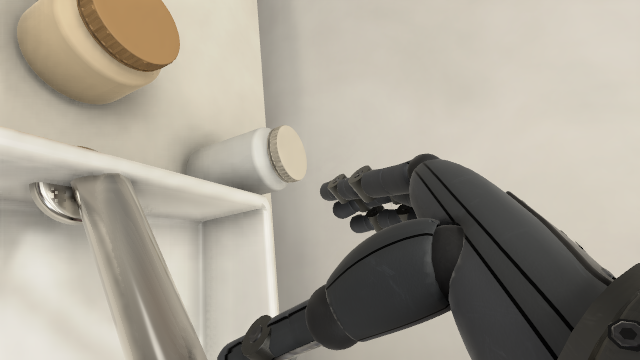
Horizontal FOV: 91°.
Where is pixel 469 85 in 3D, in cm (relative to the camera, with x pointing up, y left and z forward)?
(15.9, -25.2, 52.9)

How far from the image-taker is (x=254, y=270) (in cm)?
30.6

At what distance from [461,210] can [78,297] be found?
271 mm

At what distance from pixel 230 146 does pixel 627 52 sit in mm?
560

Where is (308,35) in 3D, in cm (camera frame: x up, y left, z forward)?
(32.5, 2.6, 70.6)

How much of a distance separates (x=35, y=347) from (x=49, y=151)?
0.453 ft

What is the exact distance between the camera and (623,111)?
1.416 ft

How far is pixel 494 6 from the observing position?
538mm

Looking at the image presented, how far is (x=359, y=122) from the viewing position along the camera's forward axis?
60.6 cm

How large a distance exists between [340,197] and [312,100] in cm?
52.7

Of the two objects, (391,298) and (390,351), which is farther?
(390,351)

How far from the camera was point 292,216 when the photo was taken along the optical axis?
630mm

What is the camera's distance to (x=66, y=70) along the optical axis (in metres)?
0.247

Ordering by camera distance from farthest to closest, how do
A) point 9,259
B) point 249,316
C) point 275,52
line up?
point 275,52
point 249,316
point 9,259

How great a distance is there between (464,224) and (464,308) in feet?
0.067

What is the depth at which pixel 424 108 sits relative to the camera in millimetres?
555

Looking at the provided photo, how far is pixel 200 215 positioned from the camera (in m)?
0.319

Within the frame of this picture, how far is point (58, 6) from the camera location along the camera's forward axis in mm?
227

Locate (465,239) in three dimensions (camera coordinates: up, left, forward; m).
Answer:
(-0.014, -0.034, 0.073)

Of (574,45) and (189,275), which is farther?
(574,45)

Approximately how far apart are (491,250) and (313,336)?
5.5 centimetres

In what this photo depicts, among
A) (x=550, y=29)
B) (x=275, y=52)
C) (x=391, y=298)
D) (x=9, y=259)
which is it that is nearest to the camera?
(x=391, y=298)

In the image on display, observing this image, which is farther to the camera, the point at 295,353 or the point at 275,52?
the point at 275,52
